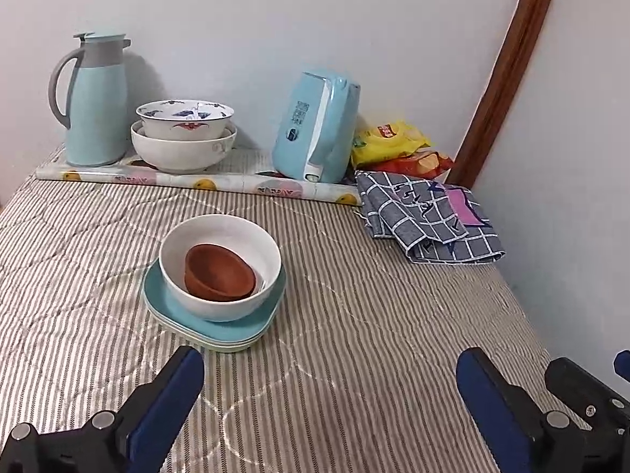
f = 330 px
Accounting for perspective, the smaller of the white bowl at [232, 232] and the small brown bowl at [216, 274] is the small brown bowl.
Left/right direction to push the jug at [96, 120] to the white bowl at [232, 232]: right.
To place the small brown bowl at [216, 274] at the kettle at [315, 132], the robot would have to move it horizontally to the right in the image.
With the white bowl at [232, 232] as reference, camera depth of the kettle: farther.
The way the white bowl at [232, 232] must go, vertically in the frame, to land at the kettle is up.
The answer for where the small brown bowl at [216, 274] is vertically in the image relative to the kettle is down.
